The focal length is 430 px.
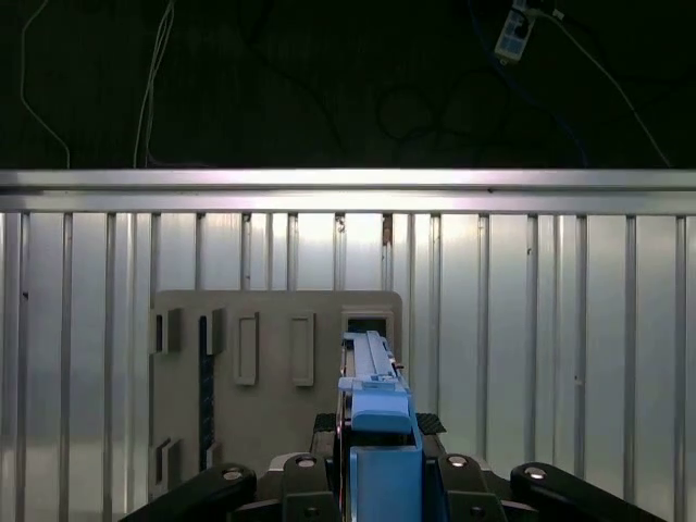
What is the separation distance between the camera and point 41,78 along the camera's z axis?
50.32 inches

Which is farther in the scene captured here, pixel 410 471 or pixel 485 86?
pixel 485 86

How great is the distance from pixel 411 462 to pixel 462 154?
1168 mm

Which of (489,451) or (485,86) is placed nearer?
(489,451)

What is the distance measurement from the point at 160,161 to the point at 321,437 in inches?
50.40

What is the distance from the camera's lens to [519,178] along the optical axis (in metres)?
0.355

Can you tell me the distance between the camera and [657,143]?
116.9 centimetres

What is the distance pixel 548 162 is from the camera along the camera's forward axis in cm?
118.1

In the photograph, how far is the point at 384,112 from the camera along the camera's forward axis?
3.944 ft

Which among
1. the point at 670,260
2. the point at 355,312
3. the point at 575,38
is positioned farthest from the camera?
the point at 575,38

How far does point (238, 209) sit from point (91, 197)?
0.132 metres

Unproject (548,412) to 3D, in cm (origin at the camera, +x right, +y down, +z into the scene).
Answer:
(16.8, 12.0, 35.4)

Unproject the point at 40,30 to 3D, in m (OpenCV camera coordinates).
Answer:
(-0.920, -0.712, 1.284)

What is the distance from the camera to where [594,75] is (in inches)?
46.25

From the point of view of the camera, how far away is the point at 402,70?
1199mm

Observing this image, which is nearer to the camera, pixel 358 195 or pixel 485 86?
pixel 358 195

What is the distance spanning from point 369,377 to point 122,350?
0.288 metres

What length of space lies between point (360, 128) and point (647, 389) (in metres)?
1.007

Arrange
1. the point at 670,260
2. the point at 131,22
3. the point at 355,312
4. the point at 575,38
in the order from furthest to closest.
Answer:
1. the point at 131,22
2. the point at 575,38
3. the point at 670,260
4. the point at 355,312

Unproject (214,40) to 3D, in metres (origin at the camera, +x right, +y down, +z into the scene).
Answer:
(-0.381, -0.657, 1.239)

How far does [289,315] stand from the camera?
35.5 cm

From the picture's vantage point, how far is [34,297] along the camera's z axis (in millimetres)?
378

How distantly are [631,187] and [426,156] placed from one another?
34.65 inches
